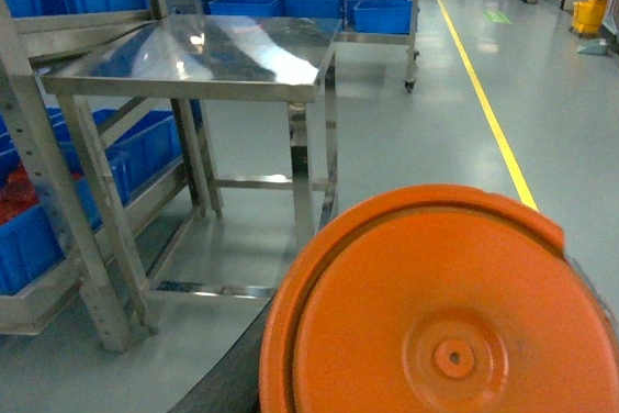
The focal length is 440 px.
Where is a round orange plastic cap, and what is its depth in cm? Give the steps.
Location: (437, 310)
Opposite edges: (272, 307), (599, 307)
Span in the image = 599 − 272 = 327 px
Physical span ≈ 5.2 cm
Depth = focal length × physical span ÷ span in the image = 440 × 5.2 ÷ 327 = 7.0 cm
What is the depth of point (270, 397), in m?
0.07
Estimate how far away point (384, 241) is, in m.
0.07
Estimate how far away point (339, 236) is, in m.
0.07
